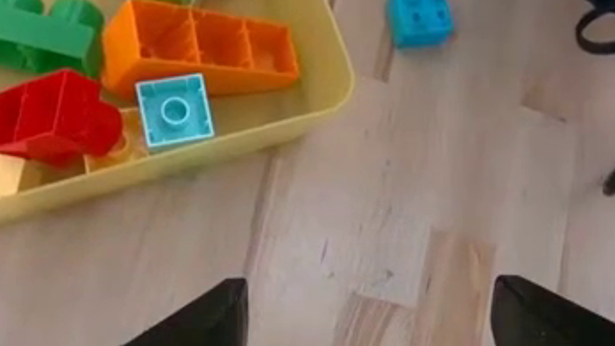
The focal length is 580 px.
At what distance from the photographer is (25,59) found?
0.992ft

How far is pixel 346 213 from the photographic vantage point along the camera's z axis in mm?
334

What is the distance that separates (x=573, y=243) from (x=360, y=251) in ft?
0.456

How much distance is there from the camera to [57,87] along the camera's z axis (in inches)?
10.46

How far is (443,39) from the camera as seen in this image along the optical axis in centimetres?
36.2

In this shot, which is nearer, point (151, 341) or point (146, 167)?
point (151, 341)

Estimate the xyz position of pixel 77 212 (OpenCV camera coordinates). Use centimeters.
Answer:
(-12.3, 2.1, 30.8)

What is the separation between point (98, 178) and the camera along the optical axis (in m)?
0.269

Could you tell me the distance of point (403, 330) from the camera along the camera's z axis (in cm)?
32.4

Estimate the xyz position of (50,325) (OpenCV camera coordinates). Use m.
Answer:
(-0.132, 0.079, 0.294)

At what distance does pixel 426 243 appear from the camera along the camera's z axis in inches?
13.31

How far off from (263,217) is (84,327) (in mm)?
110

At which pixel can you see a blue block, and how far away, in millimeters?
[420, 13], 348 millimeters

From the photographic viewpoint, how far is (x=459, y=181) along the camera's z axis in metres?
0.351

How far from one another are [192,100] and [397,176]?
0.130 m

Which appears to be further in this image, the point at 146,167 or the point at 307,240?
the point at 307,240

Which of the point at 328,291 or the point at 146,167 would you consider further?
the point at 328,291

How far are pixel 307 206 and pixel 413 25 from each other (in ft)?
0.410
